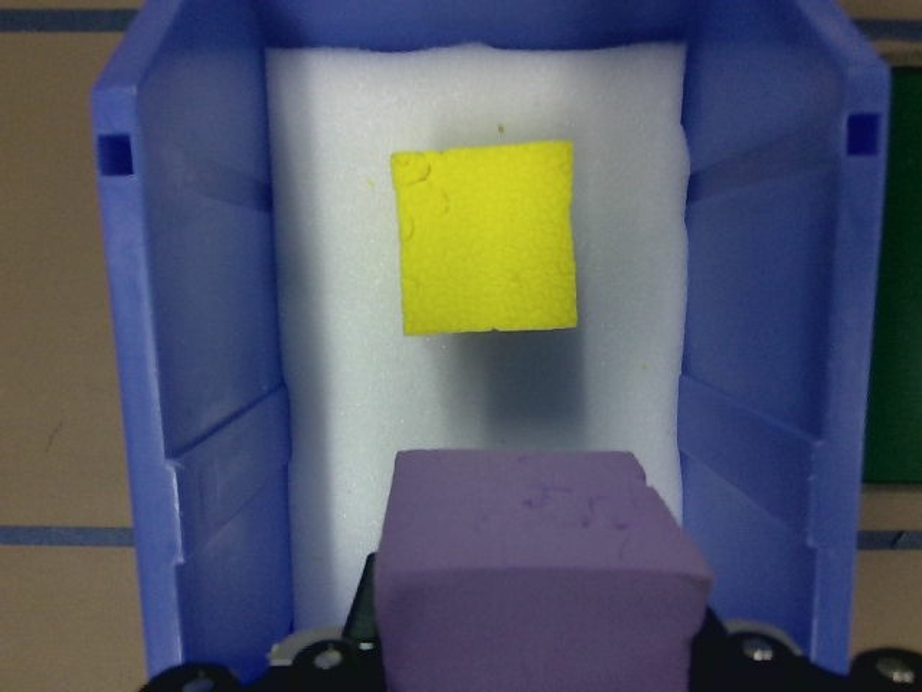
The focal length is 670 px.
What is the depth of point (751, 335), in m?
0.224
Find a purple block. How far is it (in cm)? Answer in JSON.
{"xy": [542, 578], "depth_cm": 12.3}
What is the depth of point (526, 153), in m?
0.212
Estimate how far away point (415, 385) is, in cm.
28.3
